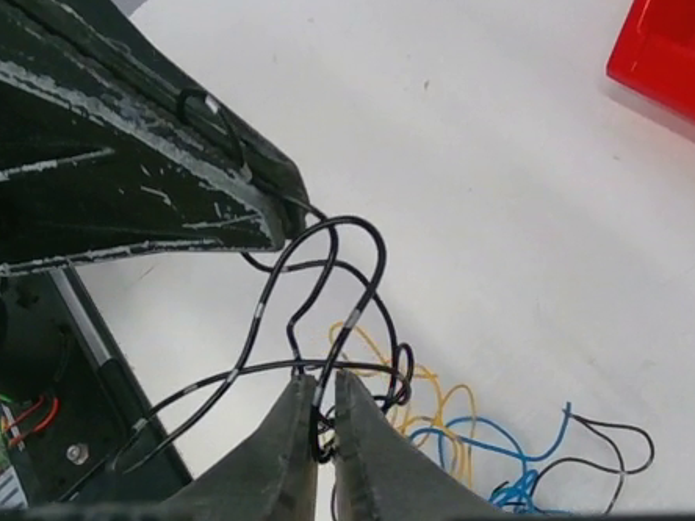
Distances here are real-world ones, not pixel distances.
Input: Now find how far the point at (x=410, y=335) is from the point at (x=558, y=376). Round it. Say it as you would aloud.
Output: Three inches
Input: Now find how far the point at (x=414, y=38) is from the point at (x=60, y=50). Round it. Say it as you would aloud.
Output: Fifteen inches
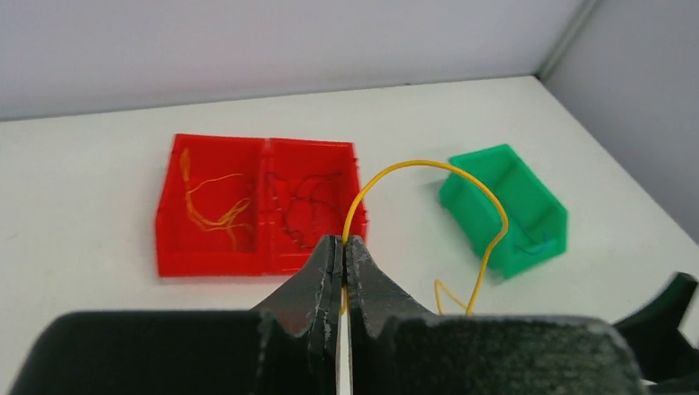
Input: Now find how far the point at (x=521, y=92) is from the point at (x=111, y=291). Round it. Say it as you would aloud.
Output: Thirty-four inches
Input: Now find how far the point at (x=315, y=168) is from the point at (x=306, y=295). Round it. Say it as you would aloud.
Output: Nineteen inches
